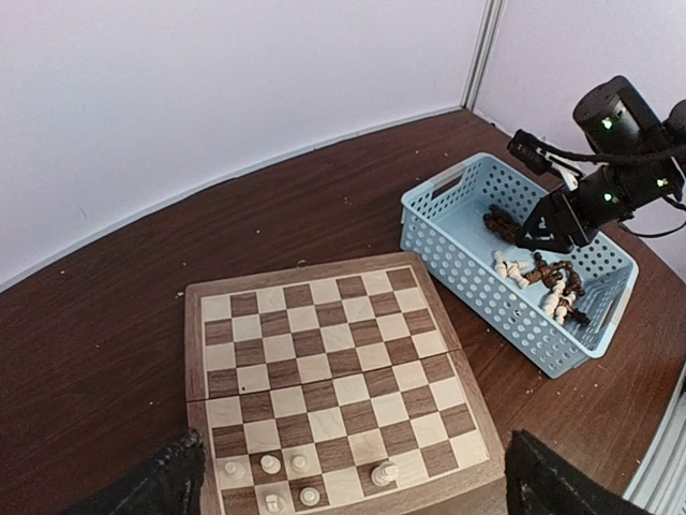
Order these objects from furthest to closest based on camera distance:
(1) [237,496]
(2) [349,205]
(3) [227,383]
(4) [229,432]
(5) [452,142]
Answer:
(5) [452,142] > (2) [349,205] > (3) [227,383] > (4) [229,432] > (1) [237,496]

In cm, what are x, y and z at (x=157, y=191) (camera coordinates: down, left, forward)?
(-12.3, 31.5, 51.3)

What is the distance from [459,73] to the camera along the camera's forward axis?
762mm

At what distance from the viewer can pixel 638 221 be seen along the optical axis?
58.1 centimetres

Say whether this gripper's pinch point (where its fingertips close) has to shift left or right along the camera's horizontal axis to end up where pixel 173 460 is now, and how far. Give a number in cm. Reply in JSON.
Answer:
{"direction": "left", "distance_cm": 4.7}

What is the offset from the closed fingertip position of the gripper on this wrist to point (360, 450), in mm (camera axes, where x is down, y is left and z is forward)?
(111, -6, 205)

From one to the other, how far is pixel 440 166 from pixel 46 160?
637mm

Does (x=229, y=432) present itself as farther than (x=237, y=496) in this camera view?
Yes

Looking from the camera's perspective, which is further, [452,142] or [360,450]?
[452,142]

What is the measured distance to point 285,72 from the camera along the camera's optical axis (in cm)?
51.7

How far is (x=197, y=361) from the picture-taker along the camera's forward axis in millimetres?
337

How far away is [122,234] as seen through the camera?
0.47 meters

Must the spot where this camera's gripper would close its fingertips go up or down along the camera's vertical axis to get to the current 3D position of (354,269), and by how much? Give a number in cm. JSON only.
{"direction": "up", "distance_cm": 5.1}

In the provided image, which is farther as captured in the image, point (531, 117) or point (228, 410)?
point (531, 117)

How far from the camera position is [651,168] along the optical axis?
0.25 m

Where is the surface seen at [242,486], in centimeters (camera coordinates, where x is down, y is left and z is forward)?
(19.1, 9.6, 26.6)

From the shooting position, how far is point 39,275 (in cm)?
40.6

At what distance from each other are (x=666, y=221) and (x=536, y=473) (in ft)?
2.46

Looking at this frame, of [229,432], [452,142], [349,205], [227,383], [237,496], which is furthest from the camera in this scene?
[452,142]

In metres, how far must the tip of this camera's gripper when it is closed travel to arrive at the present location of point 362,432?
0.24

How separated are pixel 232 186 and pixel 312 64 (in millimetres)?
243

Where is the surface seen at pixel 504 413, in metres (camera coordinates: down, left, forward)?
(0.159, -0.165, 0.350)

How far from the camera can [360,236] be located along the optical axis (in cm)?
49.7

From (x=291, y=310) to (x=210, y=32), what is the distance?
1.284 ft

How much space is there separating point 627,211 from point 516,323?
175 millimetres

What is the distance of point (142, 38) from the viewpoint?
344mm

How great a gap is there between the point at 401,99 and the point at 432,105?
11.4cm
